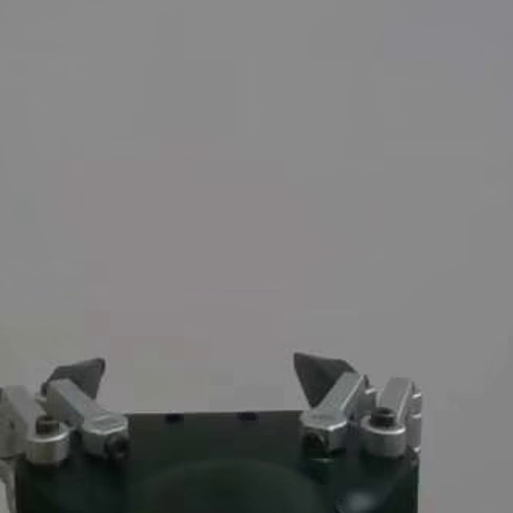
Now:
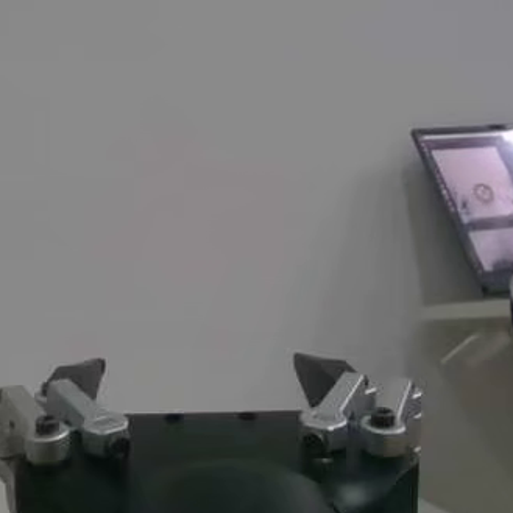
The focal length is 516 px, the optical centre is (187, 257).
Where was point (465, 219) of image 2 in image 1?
out of view
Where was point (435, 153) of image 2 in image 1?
out of view
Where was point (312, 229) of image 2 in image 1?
out of view
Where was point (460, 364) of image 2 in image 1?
out of view
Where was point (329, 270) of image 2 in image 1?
out of view
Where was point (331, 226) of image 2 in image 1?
out of view
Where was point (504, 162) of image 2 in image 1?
out of view
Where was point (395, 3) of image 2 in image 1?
out of view
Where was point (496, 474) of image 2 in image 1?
out of view
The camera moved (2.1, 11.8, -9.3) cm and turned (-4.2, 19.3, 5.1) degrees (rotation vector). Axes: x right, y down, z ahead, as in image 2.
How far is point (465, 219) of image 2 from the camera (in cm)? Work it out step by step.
In image 1: out of view, so can't triangulate
Estimated depth ≈ 64.4 cm
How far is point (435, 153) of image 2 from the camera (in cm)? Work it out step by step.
In image 1: out of view, so can't triangulate
Estimated depth ≈ 68.1 cm
